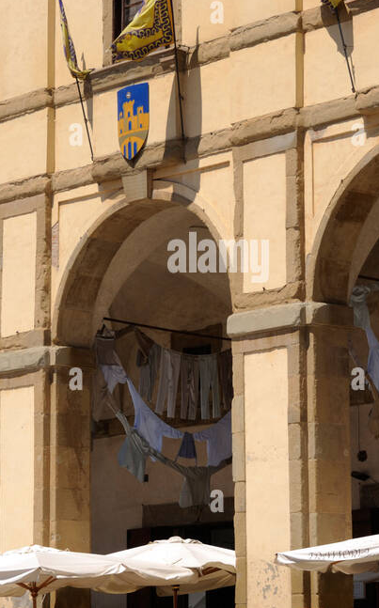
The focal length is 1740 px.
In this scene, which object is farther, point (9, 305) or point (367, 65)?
point (9, 305)

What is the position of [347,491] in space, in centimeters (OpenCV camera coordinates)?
(195, 231, 2141)

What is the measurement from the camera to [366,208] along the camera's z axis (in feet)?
71.1

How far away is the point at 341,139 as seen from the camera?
21.6 meters

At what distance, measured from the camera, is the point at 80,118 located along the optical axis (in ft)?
81.8

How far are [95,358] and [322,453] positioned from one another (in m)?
5.14

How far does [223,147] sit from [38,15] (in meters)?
4.40

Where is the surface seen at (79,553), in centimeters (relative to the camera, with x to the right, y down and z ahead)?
(-136, 309, 2150)

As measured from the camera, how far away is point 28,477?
24.7 metres

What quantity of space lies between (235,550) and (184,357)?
5.46 meters

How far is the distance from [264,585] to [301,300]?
357 cm

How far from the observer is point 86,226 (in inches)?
972

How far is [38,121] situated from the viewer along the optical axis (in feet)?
83.5

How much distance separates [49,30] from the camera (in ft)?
83.8

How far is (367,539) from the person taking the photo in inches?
764

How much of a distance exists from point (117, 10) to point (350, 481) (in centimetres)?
772

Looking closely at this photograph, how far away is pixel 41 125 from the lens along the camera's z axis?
1000 inches

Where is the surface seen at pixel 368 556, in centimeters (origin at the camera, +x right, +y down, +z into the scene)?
(194, 274, 1880)

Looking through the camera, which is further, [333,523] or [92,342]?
[92,342]

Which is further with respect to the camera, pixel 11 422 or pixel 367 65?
pixel 11 422

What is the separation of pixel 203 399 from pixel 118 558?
597 cm
